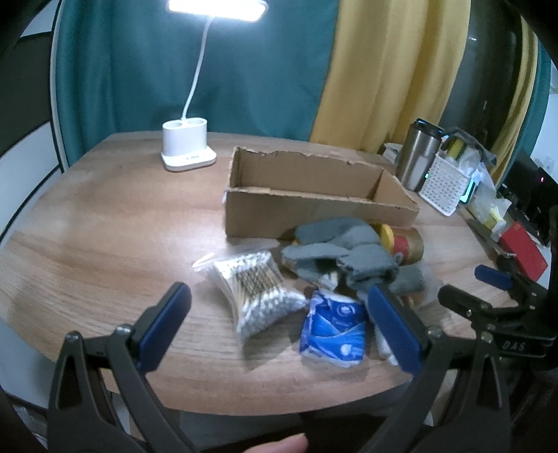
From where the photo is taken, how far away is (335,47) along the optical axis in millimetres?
376

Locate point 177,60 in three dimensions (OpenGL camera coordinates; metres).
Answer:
(-0.249, 0.405, -0.362)

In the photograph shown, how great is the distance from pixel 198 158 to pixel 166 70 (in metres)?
0.291

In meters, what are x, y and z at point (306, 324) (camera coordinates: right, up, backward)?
(0.023, -0.085, -0.167)

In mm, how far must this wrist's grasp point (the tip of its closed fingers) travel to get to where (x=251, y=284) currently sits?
50

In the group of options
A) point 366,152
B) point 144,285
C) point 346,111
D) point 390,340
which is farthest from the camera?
point 366,152

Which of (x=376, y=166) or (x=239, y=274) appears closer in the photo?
(x=239, y=274)

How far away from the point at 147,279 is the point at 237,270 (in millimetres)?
103

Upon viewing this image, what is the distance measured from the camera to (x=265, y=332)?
0.566ft

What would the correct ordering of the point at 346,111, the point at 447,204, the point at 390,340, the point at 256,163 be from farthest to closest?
the point at 346,111, the point at 447,204, the point at 256,163, the point at 390,340

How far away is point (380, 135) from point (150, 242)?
68.0 cm

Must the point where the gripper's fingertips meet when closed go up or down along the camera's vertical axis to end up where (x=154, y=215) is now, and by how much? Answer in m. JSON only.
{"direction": "up", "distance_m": 0.048}

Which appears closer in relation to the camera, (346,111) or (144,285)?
(144,285)

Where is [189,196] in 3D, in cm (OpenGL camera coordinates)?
(-13.5, 4.3, -30.0)

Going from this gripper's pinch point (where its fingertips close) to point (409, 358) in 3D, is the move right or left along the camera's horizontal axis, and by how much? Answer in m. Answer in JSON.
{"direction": "right", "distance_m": 0.051}

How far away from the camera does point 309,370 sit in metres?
0.150

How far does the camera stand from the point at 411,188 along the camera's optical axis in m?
0.451

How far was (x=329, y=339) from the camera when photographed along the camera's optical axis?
156mm

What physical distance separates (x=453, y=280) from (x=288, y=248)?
0.280 metres

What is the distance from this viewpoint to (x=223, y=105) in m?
0.478

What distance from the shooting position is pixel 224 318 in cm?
17.7

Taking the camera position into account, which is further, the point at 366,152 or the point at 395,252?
the point at 366,152

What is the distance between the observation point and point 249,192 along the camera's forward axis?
0.208 m

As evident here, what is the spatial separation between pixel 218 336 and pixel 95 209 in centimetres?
27.4

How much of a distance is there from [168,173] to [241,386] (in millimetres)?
347

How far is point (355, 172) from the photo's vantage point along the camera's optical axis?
1.109 feet

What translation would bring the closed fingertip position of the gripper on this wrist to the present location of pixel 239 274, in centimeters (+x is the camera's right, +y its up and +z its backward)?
(-3.4, -0.7, -4.6)
